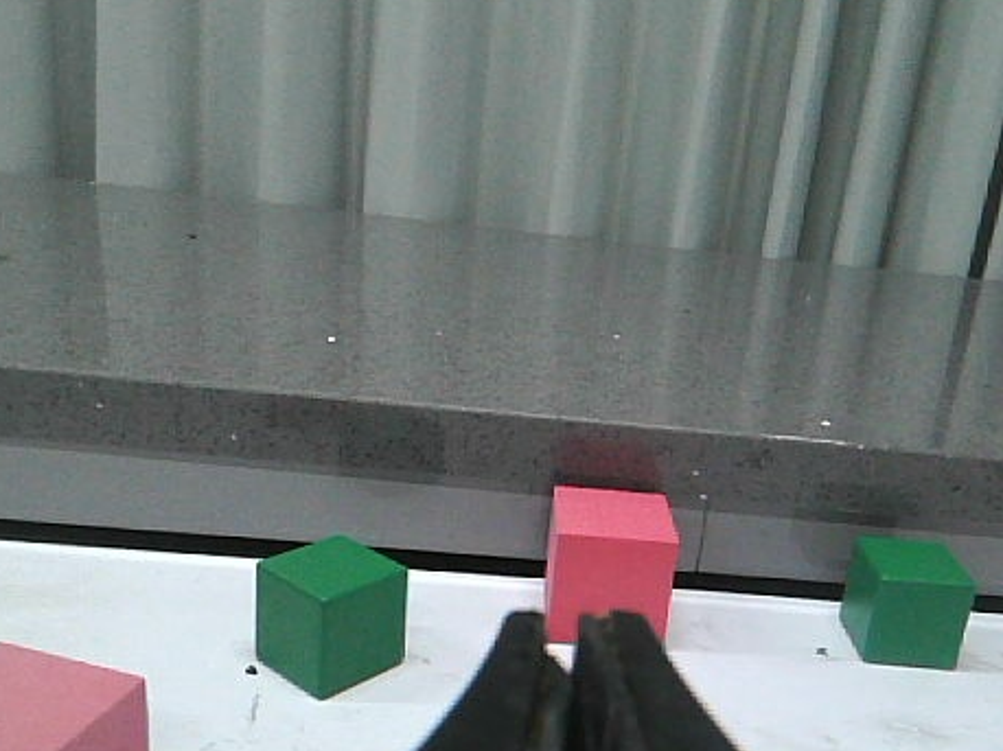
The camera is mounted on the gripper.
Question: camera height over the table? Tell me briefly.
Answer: The camera is at 258 mm.

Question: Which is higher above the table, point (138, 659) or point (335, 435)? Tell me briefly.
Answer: It's point (335, 435).

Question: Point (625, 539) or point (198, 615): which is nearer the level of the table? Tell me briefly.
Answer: It's point (198, 615).

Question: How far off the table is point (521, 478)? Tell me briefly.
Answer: It's 57 mm up.

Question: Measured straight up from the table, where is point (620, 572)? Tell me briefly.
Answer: Its height is 41 mm.

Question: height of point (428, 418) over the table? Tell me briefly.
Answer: Its height is 87 mm.

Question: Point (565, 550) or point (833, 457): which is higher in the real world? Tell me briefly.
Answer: Point (833, 457) is higher.

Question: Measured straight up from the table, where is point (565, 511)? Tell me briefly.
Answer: Its height is 59 mm.

